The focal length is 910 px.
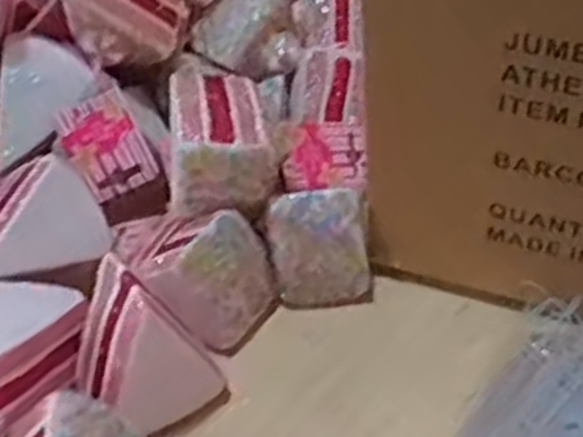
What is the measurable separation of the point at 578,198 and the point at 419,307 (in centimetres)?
12.6

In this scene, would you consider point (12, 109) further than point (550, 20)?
Yes

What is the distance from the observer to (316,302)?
0.538 metres

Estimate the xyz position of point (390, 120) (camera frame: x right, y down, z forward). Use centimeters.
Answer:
(5.3, -5.2, 48.1)

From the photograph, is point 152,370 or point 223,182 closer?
point 152,370

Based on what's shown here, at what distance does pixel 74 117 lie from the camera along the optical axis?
58.2 centimetres

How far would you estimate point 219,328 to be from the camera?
51.4 centimetres

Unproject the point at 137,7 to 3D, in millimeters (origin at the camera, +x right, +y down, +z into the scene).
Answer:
(-98, -136, 598)

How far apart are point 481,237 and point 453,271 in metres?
0.036

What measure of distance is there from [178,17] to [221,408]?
0.277 meters

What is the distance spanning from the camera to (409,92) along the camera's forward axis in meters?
0.462

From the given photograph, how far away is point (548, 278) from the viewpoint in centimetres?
49.7

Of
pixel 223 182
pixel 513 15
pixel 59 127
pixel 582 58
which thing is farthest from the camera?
pixel 59 127

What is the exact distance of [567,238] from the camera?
47.2 cm

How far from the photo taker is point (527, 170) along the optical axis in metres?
0.451

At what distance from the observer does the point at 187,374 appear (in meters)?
0.469

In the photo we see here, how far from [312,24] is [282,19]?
0.061m

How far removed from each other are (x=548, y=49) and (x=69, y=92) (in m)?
0.319

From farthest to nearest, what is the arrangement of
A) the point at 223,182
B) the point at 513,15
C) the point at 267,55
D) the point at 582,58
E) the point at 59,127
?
the point at 267,55
the point at 59,127
the point at 223,182
the point at 513,15
the point at 582,58

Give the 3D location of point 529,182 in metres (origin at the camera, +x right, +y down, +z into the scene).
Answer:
(0.122, -0.018, 0.455)

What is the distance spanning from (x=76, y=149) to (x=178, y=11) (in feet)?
0.411

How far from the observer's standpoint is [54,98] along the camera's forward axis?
0.590 meters

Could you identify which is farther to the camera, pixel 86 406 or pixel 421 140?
pixel 421 140
